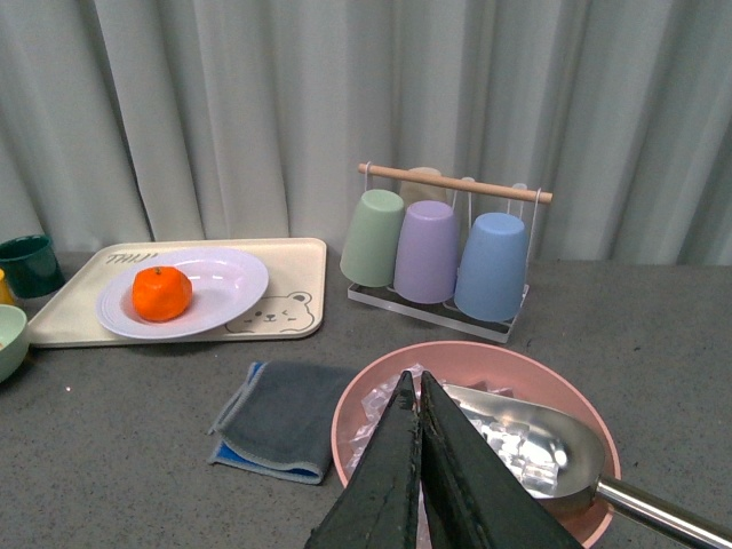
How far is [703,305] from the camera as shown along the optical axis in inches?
25.23

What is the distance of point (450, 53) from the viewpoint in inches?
24.26

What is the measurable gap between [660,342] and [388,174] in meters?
0.411

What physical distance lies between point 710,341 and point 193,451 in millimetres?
623

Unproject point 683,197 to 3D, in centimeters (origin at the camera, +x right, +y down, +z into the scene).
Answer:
(48.7, -12.7, 69.4)

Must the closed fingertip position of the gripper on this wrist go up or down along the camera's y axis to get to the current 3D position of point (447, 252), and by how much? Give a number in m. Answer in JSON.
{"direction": "up", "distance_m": 0.055}

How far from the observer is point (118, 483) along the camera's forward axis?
40.3cm

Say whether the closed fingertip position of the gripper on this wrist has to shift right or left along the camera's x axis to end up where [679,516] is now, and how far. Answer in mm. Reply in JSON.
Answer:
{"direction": "right", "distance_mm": 161}

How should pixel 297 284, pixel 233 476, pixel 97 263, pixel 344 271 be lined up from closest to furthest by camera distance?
pixel 233 476
pixel 344 271
pixel 297 284
pixel 97 263

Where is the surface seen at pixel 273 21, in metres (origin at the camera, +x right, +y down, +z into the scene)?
(-0.126, -0.353, 0.616)

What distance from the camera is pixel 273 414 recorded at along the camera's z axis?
454 mm

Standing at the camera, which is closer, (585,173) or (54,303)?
(54,303)

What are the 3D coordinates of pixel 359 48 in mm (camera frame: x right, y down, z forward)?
(-9, -312, 611)

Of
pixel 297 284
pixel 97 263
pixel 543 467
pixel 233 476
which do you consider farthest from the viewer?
pixel 97 263

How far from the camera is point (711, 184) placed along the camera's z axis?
0.699 metres

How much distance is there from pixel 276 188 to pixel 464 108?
1.039ft

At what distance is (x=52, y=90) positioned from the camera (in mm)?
635

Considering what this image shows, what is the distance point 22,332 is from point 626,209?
872mm

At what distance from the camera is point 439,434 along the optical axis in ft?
0.259

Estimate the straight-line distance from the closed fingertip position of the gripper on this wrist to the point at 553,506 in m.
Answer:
0.237

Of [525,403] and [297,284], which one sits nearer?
[525,403]

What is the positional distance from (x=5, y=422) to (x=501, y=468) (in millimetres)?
565

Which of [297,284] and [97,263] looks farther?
[97,263]

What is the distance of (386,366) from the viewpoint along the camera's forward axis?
1.295 feet

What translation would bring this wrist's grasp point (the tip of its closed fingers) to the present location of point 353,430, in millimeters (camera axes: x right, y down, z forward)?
(-18, 99, 267)

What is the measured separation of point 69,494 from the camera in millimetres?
393

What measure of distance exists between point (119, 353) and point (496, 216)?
1.576 ft
